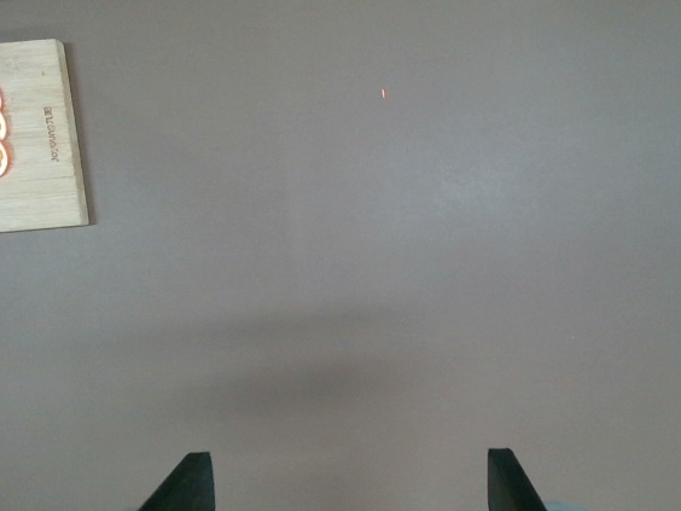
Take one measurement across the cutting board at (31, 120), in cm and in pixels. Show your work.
Real size ~ 24.1 cm
Edge pixels: (26, 41), (40, 228)
Apparent size = sqrt((40 - 26)**2 + (228 - 41)**2) = 188 px
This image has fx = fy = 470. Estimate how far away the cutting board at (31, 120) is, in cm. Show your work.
Depth = focal length * real size / apparent size = 470 * 24.1 / 188 = 60.2 cm
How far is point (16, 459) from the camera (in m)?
0.675
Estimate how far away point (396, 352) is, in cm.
64.5
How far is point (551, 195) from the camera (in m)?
0.619
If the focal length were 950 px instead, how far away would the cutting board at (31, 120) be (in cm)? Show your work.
Depth = focal length * real size / apparent size = 950 * 24.1 / 188 = 121.8 cm
